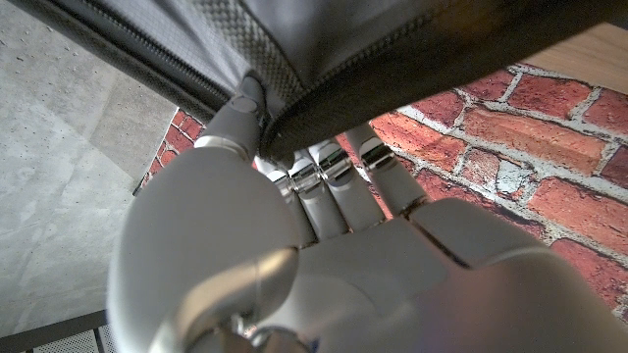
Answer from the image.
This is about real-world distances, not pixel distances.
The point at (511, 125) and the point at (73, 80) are 1041 mm apart.
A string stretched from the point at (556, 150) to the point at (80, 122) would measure 1131 mm.
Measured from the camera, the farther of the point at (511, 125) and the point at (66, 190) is the point at (66, 190).
